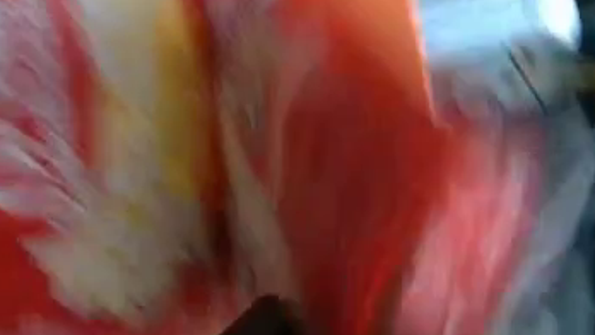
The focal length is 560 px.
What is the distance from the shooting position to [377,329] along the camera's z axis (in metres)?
0.08

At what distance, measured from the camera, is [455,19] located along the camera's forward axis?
8.031 ft

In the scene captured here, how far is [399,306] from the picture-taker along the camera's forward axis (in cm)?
7.8

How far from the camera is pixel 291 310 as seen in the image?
0.329 feet
